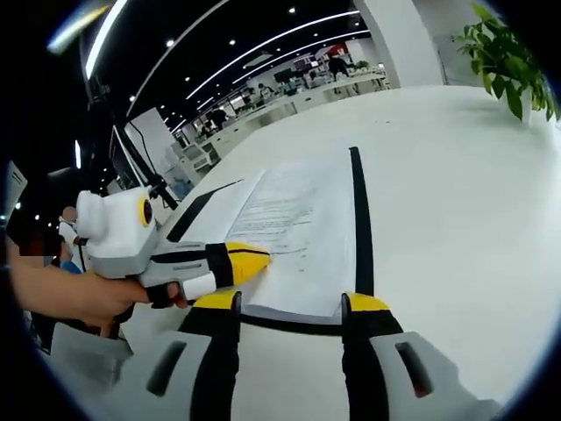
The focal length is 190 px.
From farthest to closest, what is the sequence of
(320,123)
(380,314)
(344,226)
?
(320,123) > (344,226) > (380,314)

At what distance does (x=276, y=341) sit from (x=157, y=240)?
152 mm

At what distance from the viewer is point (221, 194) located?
446 millimetres

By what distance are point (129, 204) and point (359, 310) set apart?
17.0 cm

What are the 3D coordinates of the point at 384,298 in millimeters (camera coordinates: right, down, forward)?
(76, 66, 121)

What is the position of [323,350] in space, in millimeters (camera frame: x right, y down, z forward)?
(27, 104, 112)

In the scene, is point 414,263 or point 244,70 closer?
point 414,263

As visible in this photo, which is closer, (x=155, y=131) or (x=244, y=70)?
(x=155, y=131)

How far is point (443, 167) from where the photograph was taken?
18.3cm

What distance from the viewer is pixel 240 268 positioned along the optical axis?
163 mm

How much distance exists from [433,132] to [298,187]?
299 mm

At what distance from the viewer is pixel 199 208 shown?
455mm

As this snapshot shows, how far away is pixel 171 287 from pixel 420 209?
0.252 metres

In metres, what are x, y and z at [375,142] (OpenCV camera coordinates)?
(0.169, -0.139, 0.310)

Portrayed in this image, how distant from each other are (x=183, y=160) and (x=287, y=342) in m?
3.679

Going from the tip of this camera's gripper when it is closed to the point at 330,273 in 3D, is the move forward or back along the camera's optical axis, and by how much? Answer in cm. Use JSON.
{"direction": "forward", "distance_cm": 2.3}

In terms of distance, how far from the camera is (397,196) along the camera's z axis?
19.1 centimetres

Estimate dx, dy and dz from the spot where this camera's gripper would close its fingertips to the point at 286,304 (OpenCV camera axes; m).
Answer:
(-0.005, 0.014, 0.017)

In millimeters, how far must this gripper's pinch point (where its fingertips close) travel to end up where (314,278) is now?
32

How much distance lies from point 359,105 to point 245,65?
5.948 metres

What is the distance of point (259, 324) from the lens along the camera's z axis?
0.152 metres

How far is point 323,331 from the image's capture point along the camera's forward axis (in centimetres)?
12.4

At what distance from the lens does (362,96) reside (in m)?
0.720

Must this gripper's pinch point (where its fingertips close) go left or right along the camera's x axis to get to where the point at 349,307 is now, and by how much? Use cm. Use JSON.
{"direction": "right", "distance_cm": 2.7}

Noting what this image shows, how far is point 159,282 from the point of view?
118mm

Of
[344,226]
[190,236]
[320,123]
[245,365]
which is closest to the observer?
[245,365]

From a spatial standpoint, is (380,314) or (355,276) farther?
(355,276)
